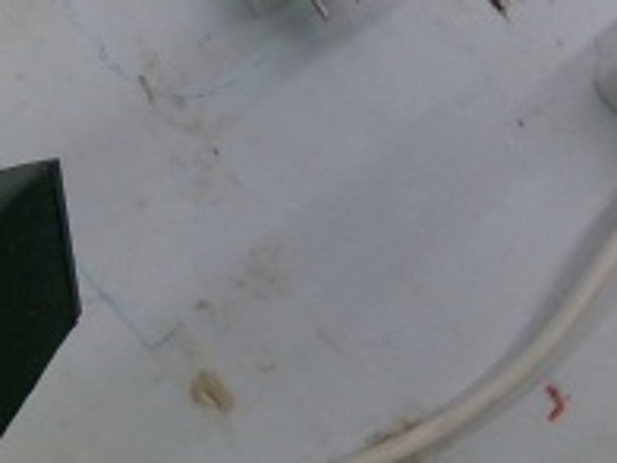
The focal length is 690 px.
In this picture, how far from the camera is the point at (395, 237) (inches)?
9.1
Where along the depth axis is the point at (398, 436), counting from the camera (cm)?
22.7
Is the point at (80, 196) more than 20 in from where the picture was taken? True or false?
false
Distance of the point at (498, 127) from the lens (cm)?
23.0
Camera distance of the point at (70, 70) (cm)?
23.8
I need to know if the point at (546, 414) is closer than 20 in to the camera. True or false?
true
